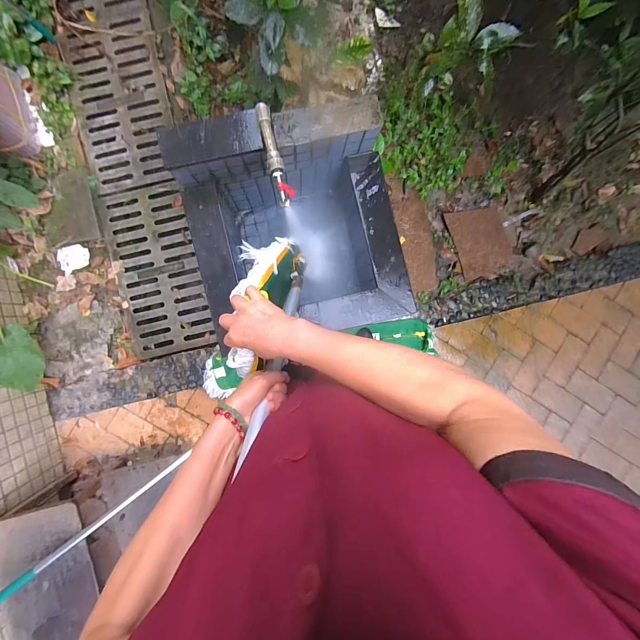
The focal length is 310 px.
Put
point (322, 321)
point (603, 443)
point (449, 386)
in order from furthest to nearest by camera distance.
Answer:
point (603, 443), point (322, 321), point (449, 386)

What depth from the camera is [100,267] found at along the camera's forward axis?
1.236 meters

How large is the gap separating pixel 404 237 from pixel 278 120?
712 mm

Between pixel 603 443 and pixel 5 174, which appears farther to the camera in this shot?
pixel 603 443

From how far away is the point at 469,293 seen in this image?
1.359 metres

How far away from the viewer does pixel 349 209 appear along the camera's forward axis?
1.150 meters

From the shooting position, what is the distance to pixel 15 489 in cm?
101.4

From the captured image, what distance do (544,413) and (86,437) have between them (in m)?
1.907

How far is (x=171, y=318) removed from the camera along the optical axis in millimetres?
1247

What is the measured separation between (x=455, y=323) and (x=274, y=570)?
1342mm

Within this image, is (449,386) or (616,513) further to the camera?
(449,386)

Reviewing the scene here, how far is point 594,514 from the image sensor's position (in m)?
0.174

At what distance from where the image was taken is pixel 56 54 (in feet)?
3.953

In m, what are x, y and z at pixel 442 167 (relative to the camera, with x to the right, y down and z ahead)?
(0.511, -0.638, 1.296)

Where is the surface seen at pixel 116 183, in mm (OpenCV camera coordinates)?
(-813, -545, 1235)

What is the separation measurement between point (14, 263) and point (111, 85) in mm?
797

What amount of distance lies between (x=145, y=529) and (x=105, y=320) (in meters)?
1.128

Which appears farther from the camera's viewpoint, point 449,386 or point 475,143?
point 475,143

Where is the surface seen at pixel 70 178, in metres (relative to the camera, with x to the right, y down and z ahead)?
(-0.981, -0.556, 1.215)

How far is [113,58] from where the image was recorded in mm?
1230

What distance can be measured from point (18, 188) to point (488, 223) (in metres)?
1.811

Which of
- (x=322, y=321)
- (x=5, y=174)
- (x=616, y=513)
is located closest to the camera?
(x=616, y=513)

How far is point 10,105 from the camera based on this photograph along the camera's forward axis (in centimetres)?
111.7
